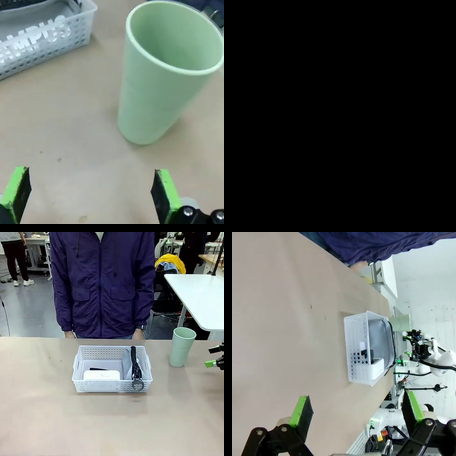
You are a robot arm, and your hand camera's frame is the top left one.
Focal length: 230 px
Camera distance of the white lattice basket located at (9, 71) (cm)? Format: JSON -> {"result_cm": 30.3}
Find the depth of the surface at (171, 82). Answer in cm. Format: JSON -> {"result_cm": 16.1}
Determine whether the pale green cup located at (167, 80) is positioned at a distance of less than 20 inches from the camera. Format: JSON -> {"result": true}
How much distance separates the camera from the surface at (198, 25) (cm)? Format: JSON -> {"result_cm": 18.6}
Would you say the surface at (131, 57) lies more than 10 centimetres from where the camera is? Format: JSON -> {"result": true}
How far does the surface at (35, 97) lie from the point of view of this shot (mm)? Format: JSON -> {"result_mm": 302}
